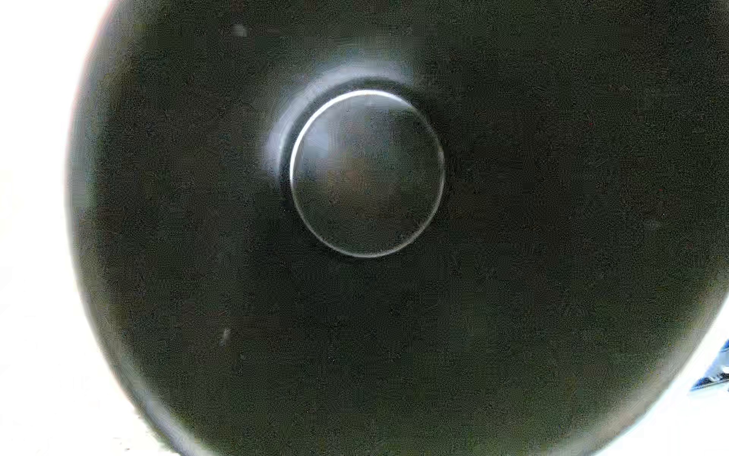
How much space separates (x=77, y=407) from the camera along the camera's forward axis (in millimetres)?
157

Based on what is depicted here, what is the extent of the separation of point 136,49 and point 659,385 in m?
0.115

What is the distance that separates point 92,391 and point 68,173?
7.43 inches

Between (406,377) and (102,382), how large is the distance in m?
0.192

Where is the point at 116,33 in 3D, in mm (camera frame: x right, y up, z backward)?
(-43, 32, -44)

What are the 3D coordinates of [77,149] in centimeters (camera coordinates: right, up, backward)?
(-4.9, 1.3, -4.4)

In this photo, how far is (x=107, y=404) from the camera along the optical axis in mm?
158

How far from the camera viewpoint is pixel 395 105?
0.128 meters

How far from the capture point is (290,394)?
0.207 feet

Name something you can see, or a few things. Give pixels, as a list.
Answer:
- black cup [366,174]

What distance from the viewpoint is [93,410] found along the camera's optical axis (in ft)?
0.521

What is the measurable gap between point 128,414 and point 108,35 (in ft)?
0.687

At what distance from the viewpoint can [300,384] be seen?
2.59 inches

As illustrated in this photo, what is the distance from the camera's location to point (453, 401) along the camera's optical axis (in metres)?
0.064

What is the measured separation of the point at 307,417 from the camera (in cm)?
5.9
